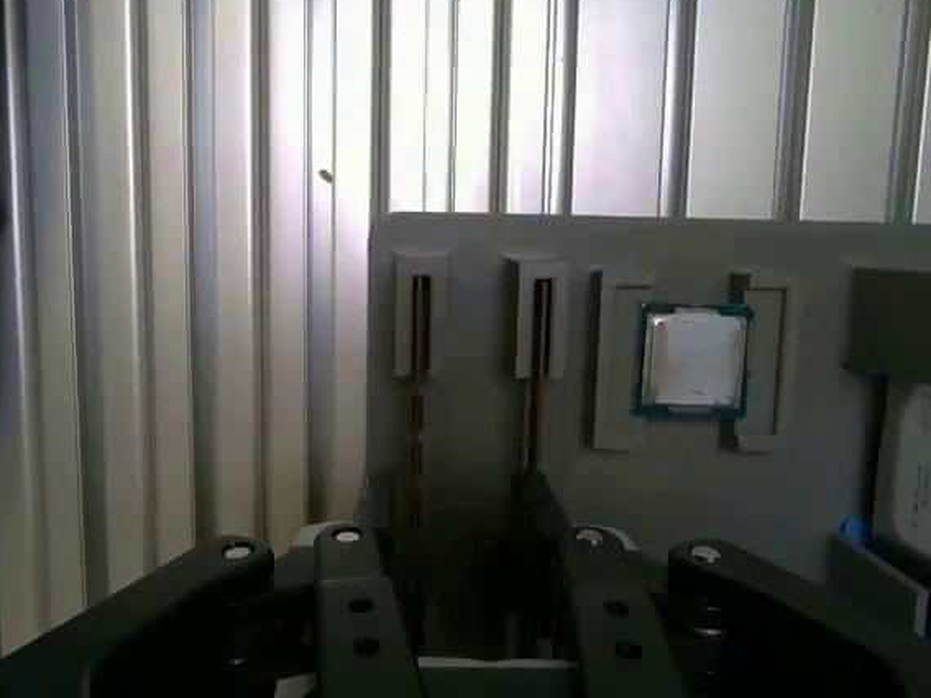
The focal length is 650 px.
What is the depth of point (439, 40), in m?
0.214
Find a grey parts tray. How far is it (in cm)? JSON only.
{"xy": [769, 480], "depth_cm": 22.1}
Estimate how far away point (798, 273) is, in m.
0.212
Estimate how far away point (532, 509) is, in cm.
13.3
